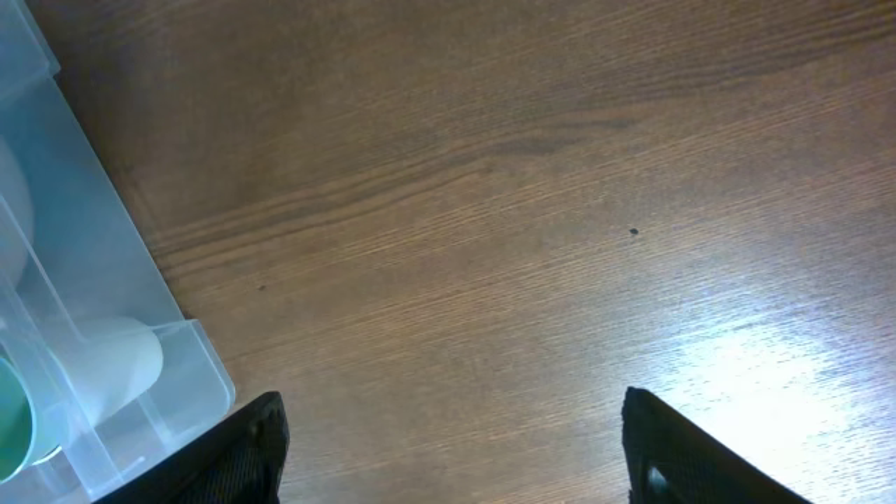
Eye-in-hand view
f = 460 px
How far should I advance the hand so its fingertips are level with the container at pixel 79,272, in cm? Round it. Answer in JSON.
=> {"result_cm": 23}
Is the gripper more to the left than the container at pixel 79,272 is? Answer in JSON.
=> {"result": false}
